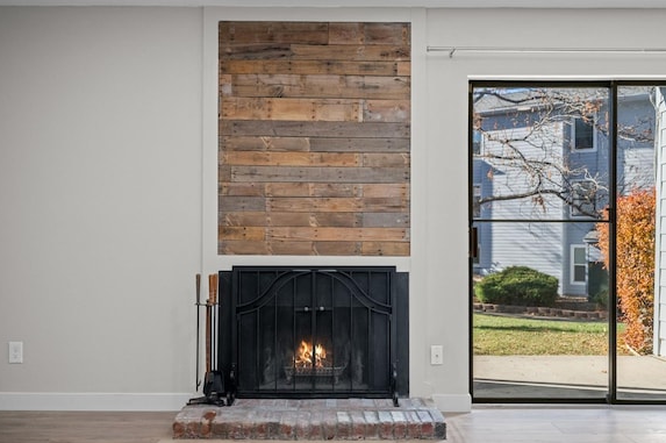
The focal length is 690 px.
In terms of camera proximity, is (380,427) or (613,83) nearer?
(380,427)

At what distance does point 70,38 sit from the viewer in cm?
423

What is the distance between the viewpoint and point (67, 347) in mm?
4210

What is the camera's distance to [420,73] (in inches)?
166

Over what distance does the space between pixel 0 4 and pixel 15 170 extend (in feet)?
3.34

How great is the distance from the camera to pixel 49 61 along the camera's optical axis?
4.24 meters

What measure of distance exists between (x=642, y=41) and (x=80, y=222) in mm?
3632

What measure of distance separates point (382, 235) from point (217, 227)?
3.32ft

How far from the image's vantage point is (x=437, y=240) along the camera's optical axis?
424 centimetres

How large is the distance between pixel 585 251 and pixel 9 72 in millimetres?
3752

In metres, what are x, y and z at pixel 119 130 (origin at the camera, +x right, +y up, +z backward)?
(-1.32, 0.56, -4.22)

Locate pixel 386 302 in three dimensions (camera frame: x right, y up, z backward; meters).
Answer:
(0.32, -0.49, -4.13)

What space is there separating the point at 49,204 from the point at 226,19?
61.9 inches

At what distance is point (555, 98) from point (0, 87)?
3467mm

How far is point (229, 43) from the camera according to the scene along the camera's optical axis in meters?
4.22

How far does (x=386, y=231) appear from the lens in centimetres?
421

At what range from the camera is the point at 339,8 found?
4.22 meters

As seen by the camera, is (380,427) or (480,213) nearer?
(380,427)

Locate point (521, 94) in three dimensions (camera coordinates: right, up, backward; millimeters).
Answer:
(1198, 806, -4386)

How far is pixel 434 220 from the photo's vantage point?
167 inches
